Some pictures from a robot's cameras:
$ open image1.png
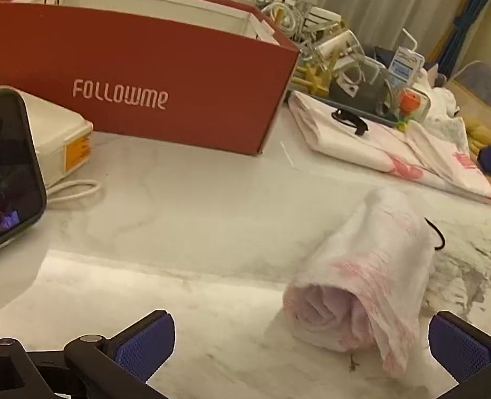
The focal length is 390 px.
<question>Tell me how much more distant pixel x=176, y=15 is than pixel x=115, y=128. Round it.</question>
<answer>Along the depth axis, pixel x=176, y=15 lies beyond pixel x=115, y=128 by 0.17 metres.</answer>
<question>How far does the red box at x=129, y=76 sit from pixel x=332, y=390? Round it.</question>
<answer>The distance from pixel x=332, y=390 to the red box at x=129, y=76 is 0.27 metres.</answer>
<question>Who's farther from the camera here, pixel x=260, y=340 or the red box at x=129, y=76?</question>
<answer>Seen from the camera, of pixel x=260, y=340 and the red box at x=129, y=76 the further one is the red box at x=129, y=76.</answer>
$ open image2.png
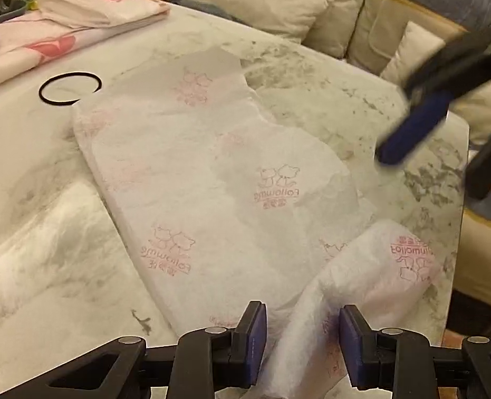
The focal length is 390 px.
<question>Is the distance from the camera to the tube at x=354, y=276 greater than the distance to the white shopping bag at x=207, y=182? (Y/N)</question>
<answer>N</answer>
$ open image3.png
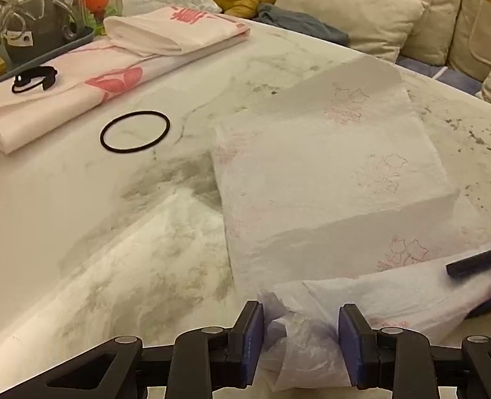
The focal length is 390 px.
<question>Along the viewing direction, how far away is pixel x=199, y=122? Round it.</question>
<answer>Pixel x=199, y=122 is at a depth of 0.30 metres.</answer>
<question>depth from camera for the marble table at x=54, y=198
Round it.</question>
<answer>The marble table at x=54, y=198 lies at roughly 0.24 metres from the camera.</answer>
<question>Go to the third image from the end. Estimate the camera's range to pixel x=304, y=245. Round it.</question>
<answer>The picture puts pixel x=304, y=245 at a depth of 0.28 metres.</answer>
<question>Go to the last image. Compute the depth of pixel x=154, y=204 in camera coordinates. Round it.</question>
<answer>The z-distance from the camera to pixel x=154, y=204 is 0.23 metres.</answer>
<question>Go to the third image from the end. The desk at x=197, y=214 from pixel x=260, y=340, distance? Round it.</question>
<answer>Between the desk at x=197, y=214 and pixel x=260, y=340, the distance is 0.11 metres.</answer>
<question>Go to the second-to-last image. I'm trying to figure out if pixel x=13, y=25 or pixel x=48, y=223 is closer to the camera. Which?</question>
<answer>Of pixel x=13, y=25 and pixel x=48, y=223, the one in front from the camera's view is pixel x=48, y=223.</answer>
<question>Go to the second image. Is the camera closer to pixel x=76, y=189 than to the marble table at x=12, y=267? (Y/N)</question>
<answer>N</answer>
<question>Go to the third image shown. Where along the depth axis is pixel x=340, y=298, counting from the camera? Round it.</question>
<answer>The depth of pixel x=340, y=298 is 0.16 metres.</answer>
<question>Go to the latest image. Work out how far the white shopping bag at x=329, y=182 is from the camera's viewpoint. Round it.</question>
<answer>The white shopping bag at x=329, y=182 has a depth from the camera of 0.22 metres.</answer>
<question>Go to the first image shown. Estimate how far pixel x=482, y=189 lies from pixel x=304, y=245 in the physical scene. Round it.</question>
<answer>The vector from pixel x=304, y=245 to pixel x=482, y=189 has a length of 0.33 metres.</answer>
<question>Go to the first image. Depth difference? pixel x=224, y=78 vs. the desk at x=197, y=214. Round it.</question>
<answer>Relative to the desk at x=197, y=214, pixel x=224, y=78 is further back by 0.04 metres.</answer>
